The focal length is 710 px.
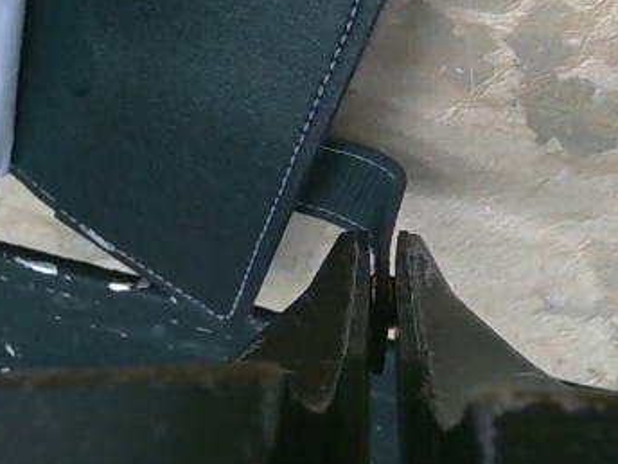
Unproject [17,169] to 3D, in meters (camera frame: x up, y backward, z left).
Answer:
(0.016, -0.185, 0.072)

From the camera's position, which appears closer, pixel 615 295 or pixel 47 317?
pixel 615 295

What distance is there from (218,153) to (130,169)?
25mm

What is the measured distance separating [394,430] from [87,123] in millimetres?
124

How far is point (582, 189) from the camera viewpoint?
0.155 meters

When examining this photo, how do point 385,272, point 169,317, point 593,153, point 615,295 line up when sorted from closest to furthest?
point 385,272 < point 593,153 < point 615,295 < point 169,317

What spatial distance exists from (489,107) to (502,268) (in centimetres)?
4.6

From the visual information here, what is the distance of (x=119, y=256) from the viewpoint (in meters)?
0.186

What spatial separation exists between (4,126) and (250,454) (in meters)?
0.156

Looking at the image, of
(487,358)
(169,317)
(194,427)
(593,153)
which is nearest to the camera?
(194,427)

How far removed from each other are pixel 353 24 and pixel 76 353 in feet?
0.503

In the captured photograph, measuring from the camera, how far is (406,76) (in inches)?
5.92

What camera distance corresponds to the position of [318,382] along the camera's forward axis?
0.076m

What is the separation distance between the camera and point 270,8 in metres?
0.137

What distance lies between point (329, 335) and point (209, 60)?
0.254 ft

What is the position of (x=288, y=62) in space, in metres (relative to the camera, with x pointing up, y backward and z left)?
(0.034, -0.141, 0.004)

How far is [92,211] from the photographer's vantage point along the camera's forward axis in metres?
0.182

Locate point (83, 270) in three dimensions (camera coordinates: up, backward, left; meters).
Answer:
(-0.011, -0.216, 0.065)

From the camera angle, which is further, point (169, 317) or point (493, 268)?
point (169, 317)

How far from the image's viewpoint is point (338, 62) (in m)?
0.137

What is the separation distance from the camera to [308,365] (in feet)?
0.270

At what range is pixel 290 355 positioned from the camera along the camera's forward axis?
0.282 feet
